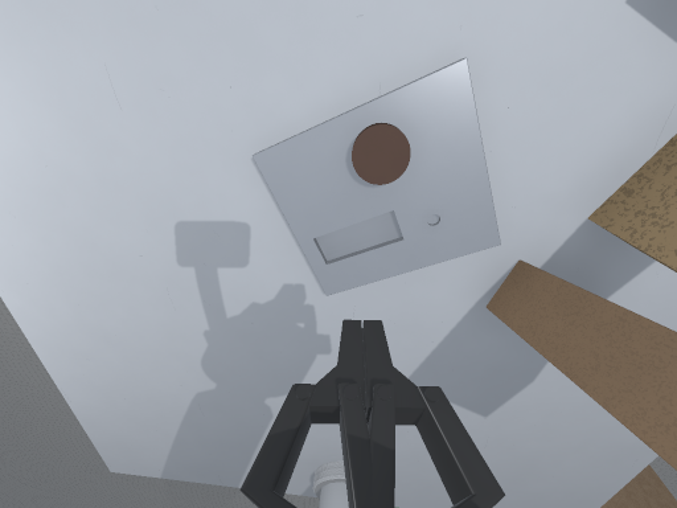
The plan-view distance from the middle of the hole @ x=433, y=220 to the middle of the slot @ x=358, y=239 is 0.058 m.
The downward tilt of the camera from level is 60 deg.
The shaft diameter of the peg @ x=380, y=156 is 0.037 m.
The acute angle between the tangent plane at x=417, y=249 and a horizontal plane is 0 deg.
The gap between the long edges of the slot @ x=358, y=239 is 0.026 m.
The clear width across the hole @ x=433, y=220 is 0.009 m.
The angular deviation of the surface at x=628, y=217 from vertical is 0 deg.
